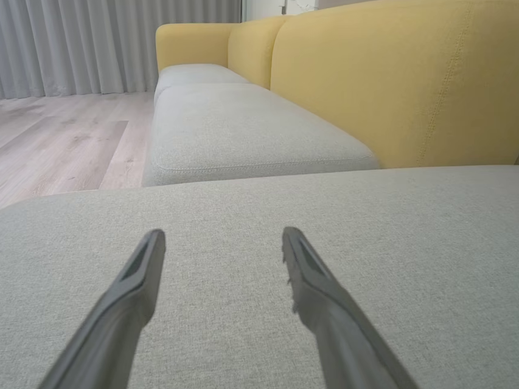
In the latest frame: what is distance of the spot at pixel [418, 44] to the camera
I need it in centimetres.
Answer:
69.5 centimeters
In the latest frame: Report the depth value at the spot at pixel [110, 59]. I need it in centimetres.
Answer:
322.2 centimeters
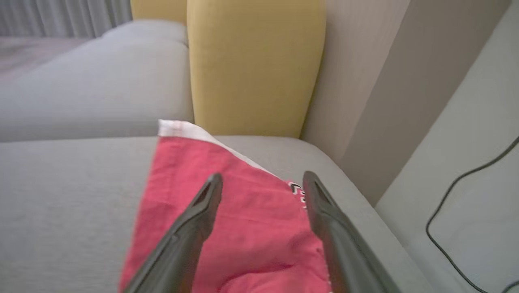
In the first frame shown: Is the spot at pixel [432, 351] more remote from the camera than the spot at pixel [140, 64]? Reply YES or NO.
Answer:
NO
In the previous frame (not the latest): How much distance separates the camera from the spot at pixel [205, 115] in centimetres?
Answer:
88.5 centimeters
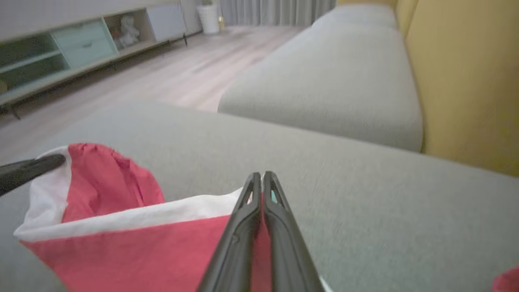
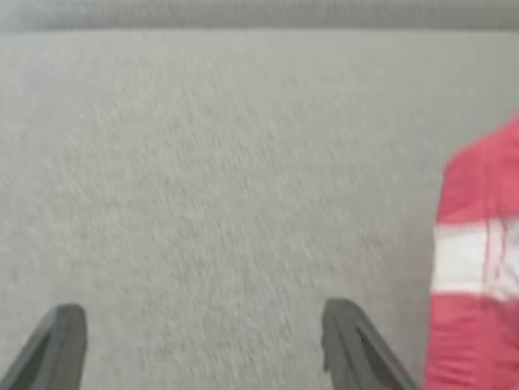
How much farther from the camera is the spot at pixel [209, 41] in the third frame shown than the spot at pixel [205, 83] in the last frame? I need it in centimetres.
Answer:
239.8 centimeters
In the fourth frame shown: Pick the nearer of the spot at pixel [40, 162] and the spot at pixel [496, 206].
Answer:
the spot at pixel [496, 206]
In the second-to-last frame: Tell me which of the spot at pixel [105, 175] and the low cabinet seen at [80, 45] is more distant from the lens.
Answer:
the low cabinet seen at [80, 45]
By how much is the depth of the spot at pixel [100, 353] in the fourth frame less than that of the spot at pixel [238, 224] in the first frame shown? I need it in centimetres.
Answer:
18.2 centimeters
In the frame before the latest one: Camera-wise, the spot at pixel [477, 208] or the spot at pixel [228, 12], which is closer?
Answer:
the spot at pixel [477, 208]
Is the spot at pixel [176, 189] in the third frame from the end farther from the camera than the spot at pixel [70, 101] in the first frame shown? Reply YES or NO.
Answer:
NO
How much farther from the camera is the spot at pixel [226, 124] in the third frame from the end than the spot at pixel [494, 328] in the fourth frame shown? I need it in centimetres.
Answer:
37.3 centimeters
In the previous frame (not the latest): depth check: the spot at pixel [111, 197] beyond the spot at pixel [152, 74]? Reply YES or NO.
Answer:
NO
